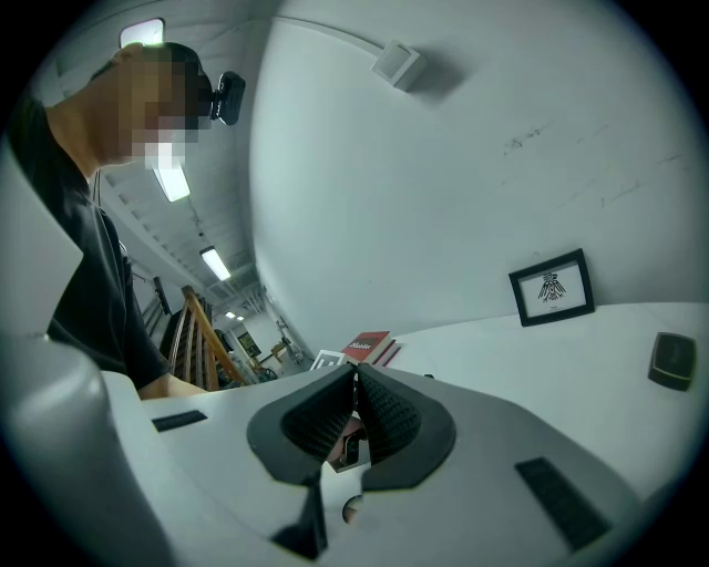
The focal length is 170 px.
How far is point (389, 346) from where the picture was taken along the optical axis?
0.493 meters

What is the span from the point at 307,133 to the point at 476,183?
58.0 cm

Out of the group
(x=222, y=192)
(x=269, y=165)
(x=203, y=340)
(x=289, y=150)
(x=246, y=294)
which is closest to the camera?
(x=289, y=150)

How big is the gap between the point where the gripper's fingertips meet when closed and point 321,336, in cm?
168.3

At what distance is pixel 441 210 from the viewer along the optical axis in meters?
0.332

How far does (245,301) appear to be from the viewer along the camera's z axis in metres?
4.064

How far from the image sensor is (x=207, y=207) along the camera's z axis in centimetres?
147.6

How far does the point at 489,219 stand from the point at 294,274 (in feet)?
4.316

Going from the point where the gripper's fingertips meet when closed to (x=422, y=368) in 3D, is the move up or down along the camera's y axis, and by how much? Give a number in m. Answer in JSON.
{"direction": "down", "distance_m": 0.156}

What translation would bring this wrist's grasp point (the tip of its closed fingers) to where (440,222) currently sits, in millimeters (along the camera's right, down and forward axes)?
(200, -190, 241)

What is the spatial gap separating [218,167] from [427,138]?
1.906m

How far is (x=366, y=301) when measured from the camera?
2.425ft

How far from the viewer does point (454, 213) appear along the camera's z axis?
1.028ft

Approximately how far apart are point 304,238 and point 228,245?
2431 millimetres

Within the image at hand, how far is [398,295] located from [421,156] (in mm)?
415

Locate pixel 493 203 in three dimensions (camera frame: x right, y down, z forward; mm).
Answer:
(260, -149, 247)

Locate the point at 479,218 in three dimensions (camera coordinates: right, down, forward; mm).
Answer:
(248, -128, 281)

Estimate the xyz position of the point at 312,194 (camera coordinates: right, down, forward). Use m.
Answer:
(-0.176, -0.362, 0.634)

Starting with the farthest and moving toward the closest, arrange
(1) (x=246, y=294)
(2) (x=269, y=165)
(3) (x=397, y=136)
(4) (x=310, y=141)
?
1. (1) (x=246, y=294)
2. (2) (x=269, y=165)
3. (4) (x=310, y=141)
4. (3) (x=397, y=136)

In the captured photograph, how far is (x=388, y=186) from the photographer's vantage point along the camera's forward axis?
0.395 meters

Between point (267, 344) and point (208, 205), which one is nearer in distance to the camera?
point (208, 205)

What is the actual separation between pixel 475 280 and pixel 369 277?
1.220 feet

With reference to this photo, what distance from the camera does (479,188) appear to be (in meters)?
0.253

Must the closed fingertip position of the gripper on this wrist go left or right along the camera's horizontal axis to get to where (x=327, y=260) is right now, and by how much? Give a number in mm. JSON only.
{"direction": "left", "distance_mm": 133}

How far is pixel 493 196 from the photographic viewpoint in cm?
24.1

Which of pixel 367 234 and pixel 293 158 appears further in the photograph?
pixel 293 158

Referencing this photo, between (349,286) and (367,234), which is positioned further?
(349,286)
